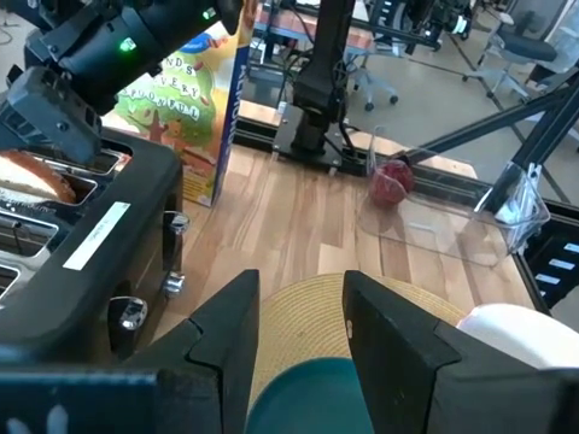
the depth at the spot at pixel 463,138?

66.3 centimetres

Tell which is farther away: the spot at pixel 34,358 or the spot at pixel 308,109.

The spot at pixel 308,109

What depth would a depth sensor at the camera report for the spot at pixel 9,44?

275.4 centimetres

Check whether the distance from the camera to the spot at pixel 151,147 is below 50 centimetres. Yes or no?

Yes

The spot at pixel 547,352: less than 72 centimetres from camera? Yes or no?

Yes

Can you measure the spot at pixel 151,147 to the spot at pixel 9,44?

330.6 centimetres

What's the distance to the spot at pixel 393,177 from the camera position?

63.5 centimetres

